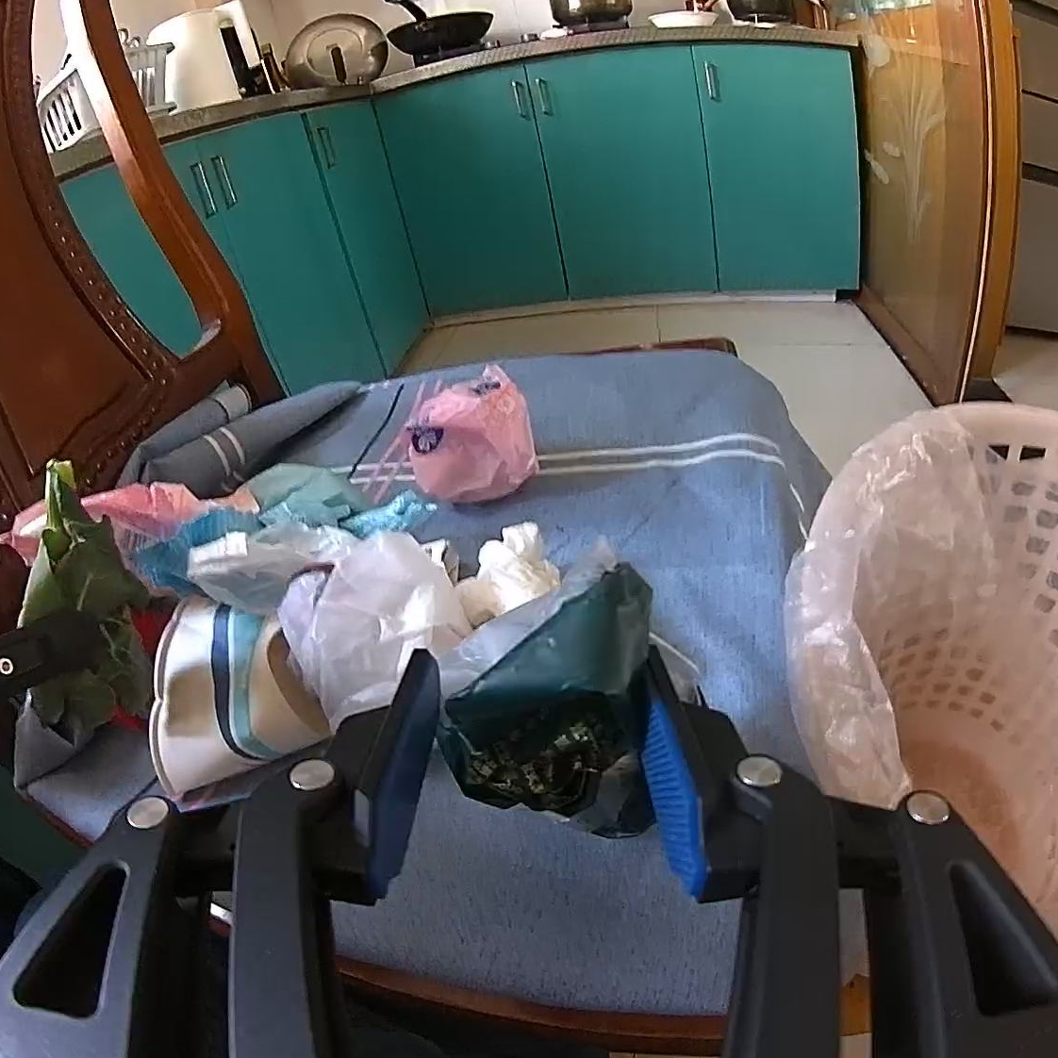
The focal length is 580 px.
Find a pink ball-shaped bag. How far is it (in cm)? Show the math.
Location: (472, 448)
Opposite edges: (408, 462), (529, 419)
Span in the image = √((529 − 408)² + (462 − 419)²) = 128 px
Actual span ≈ 6.6 cm
Depth = focal length × actual span / span in the image = 580 × 6.6 / 128 = 29.9 cm
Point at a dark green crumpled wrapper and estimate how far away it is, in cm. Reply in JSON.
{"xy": [548, 707], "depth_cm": 10.1}
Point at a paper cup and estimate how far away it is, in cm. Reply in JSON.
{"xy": [218, 707], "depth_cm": 19.1}
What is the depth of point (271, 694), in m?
0.190
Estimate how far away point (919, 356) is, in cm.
107.7
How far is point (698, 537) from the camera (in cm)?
25.5
